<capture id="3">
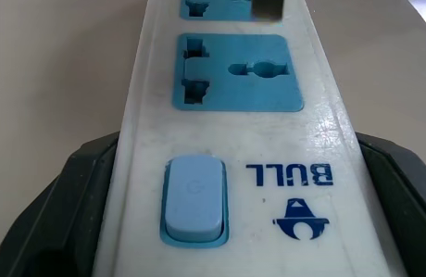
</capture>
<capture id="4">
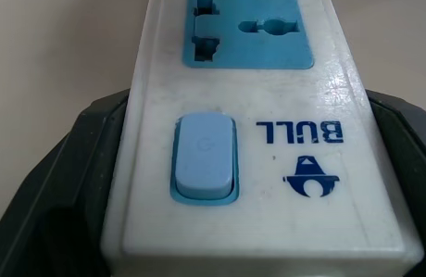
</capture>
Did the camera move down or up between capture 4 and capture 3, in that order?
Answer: Up
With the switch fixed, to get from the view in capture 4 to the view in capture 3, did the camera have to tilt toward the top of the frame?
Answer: Yes
